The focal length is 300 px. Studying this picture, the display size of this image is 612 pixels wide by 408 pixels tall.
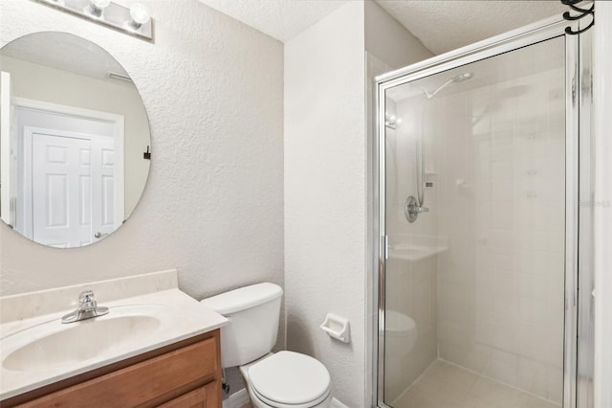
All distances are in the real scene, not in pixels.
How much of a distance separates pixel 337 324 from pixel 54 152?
1.60m

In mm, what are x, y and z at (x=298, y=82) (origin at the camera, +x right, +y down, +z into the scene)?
(-47, -788, 1923)

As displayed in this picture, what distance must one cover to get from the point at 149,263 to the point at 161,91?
0.86 m

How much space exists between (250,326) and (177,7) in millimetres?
1694

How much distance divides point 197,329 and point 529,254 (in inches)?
72.6

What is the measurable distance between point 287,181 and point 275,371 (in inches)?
44.3

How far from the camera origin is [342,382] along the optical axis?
1695mm

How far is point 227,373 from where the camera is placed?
68.2 inches

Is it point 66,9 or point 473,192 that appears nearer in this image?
point 66,9

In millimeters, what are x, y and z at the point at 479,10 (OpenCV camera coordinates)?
(983, -1097, 1672)

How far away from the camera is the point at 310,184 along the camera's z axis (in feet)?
6.09

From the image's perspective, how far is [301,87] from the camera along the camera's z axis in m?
1.90

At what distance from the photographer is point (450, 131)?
1764mm

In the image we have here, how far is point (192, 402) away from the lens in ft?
3.53

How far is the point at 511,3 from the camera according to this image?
1.62 metres

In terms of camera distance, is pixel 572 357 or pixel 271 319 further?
pixel 271 319

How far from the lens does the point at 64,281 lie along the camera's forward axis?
1234mm

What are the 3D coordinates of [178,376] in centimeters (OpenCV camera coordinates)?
(-45, 61, 104)

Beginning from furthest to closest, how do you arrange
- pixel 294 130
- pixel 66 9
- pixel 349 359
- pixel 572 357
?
pixel 294 130
pixel 349 359
pixel 66 9
pixel 572 357

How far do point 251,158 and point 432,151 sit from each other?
3.58 ft

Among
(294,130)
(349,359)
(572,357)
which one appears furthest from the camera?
(294,130)

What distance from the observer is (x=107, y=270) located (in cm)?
133
